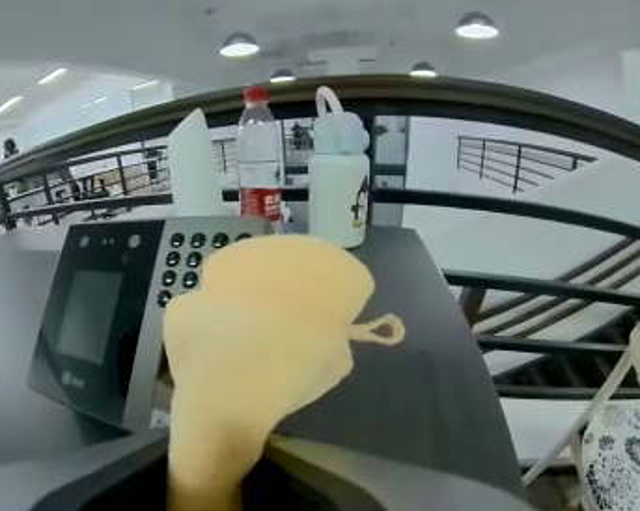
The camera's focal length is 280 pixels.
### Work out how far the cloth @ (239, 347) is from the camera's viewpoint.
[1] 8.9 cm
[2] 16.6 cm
[1] 8.9 cm

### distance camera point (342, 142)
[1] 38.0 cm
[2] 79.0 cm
[1] 38.0 cm

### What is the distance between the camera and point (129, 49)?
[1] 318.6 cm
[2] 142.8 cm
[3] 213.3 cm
[1] 318.6 cm

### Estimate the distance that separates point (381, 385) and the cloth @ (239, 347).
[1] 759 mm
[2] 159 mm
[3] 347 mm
[2] 159 mm

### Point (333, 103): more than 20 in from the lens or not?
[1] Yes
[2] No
[2] No

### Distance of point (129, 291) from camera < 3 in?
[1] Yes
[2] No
[2] No

